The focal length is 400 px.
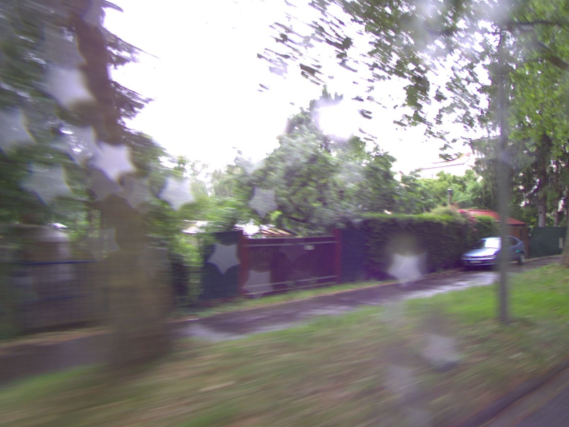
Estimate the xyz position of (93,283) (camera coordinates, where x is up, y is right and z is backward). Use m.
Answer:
(-1.53, -4.28, -9.42)

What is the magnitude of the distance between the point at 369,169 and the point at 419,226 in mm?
3104

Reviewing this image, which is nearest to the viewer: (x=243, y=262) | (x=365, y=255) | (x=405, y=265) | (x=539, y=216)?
(x=243, y=262)

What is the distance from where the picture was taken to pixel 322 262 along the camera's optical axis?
13756 millimetres

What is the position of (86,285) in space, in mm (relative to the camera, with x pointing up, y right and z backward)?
(-1557, -4396, -9377)

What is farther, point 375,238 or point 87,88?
point 375,238

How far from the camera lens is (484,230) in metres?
19.6

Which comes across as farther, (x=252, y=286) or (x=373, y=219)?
(x=373, y=219)

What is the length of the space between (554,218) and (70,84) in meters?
34.2

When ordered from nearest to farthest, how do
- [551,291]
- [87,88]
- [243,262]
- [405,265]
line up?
1. [87,88]
2. [551,291]
3. [243,262]
4. [405,265]

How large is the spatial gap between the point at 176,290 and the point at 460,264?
13.8 m

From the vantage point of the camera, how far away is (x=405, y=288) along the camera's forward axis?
15.7 metres

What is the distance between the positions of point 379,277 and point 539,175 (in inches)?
707

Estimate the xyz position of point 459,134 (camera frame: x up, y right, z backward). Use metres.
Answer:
(2.63, 6.05, -13.43)

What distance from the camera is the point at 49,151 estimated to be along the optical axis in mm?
11160

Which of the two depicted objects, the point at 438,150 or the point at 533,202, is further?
the point at 533,202

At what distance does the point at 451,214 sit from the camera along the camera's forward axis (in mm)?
17922

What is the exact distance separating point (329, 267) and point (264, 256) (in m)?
2.77

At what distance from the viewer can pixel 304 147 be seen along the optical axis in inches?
623

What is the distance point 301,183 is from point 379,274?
450 centimetres

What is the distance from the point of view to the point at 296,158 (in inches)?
630

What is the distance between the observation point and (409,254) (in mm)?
15970

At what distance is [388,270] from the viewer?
15376 millimetres
